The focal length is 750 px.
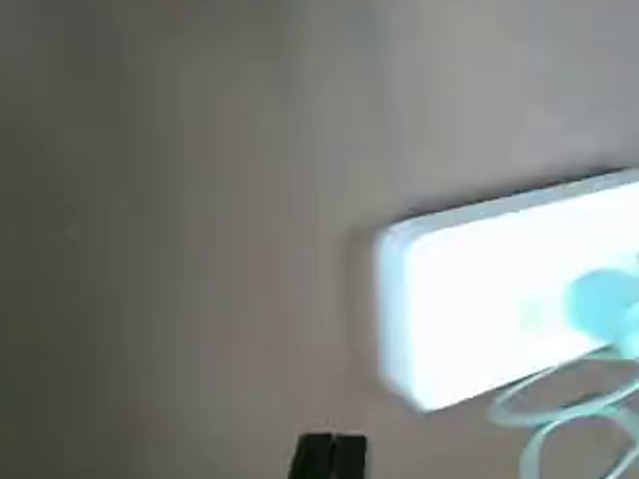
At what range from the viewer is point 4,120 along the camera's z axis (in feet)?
0.88

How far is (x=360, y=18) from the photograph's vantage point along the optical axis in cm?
32.2

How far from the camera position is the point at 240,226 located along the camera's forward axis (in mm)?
316

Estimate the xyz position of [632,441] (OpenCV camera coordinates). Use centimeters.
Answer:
(20.1, 12.9, 46.6)

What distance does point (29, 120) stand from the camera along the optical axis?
27.2cm

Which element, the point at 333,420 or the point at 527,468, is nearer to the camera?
the point at 333,420

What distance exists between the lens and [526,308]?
0.36m

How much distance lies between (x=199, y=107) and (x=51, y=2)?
0.06 meters

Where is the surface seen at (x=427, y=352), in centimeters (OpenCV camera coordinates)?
(4.9, 5.1, 33.7)

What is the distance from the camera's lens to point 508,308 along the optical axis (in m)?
0.35

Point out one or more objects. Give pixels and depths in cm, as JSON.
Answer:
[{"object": "teal charger", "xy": [618, 306], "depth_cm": 34.9}]

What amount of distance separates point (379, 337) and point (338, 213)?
0.07m

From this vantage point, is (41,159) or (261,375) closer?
(41,159)

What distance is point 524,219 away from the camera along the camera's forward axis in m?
0.35

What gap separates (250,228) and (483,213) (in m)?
0.11

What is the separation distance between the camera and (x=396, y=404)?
0.37 metres

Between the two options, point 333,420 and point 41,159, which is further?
point 333,420

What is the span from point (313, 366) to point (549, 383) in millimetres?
154
